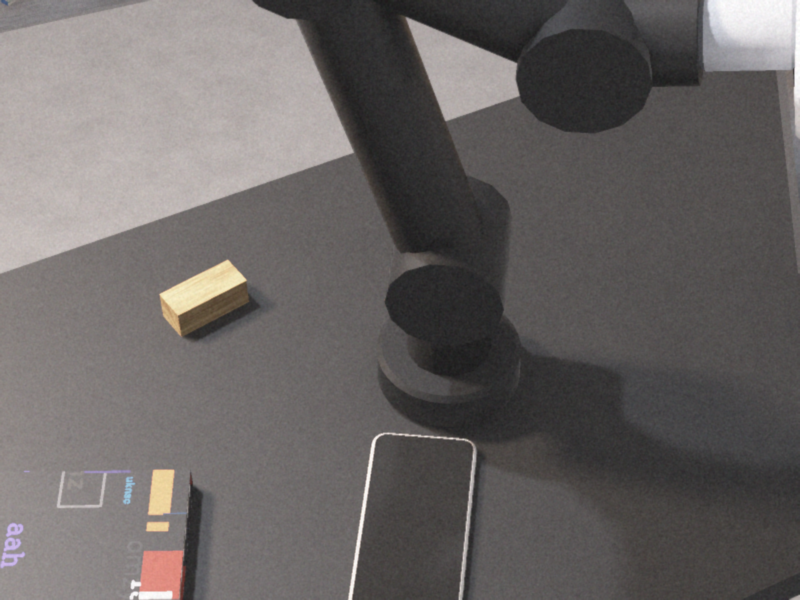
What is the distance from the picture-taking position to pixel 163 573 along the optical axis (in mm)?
1120

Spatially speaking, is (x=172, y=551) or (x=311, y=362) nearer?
(x=172, y=551)

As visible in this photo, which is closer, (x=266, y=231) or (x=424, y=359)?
(x=424, y=359)

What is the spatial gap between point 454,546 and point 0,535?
0.312 m

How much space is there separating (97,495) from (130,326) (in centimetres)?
17.7

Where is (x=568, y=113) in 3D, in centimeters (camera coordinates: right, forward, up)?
(10.3, 102.3, 11.4)

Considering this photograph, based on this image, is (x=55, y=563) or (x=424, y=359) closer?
(x=55, y=563)

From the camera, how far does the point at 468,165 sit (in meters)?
1.419

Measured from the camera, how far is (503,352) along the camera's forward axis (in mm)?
1229

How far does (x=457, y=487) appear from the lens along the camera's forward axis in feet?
3.869

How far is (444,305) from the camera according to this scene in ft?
3.738

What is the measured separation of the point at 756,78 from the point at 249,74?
153.8cm

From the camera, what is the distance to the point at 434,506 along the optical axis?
1168 millimetres

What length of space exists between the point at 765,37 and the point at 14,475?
0.595 m

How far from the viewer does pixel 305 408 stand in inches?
48.83

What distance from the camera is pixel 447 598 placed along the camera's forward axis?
1117 millimetres

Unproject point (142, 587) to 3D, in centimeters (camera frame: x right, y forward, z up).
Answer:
(-17.2, 111.3, -19.2)
